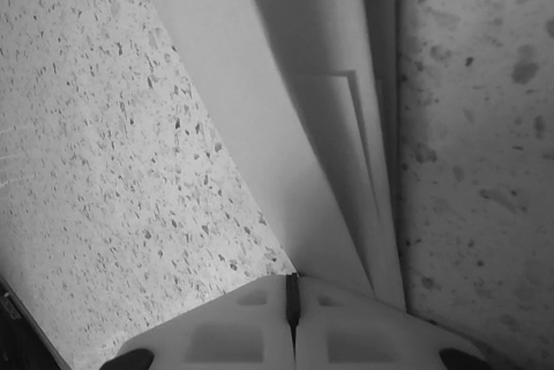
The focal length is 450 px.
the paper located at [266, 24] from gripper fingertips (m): 0.06
